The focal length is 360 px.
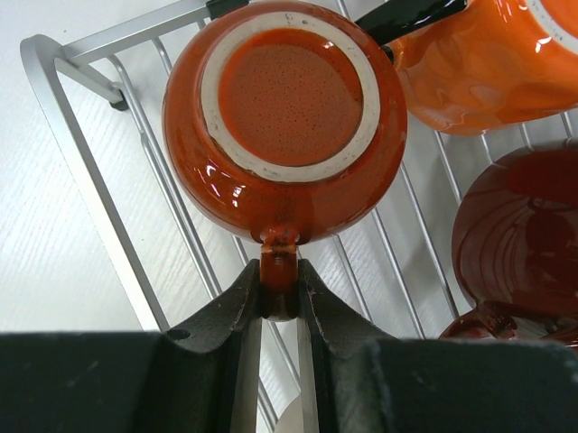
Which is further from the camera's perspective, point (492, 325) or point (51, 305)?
point (51, 305)

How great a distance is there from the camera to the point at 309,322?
86mm

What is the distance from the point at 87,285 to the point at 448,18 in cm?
25.1

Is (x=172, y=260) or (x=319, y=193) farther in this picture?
(x=172, y=260)

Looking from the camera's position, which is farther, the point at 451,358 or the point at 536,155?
the point at 536,155

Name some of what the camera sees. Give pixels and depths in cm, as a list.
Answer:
- orange-red mug (284, 99): 10.1 cm

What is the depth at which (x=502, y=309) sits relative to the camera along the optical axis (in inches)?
6.76

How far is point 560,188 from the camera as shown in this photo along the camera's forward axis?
15.0 cm

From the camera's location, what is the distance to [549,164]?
0.524ft

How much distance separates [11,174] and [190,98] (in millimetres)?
203

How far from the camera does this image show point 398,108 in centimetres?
10.7

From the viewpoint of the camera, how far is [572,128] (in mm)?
221

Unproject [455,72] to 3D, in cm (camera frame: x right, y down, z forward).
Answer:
(6.2, -5.5, 13.1)

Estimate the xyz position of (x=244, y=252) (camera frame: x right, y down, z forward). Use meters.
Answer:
(-0.029, 0.021, 0.232)

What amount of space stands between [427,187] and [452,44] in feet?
0.384

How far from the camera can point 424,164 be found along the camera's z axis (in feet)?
0.741

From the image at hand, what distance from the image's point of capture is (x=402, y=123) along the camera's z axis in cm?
10.9

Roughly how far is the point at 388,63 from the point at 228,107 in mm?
51
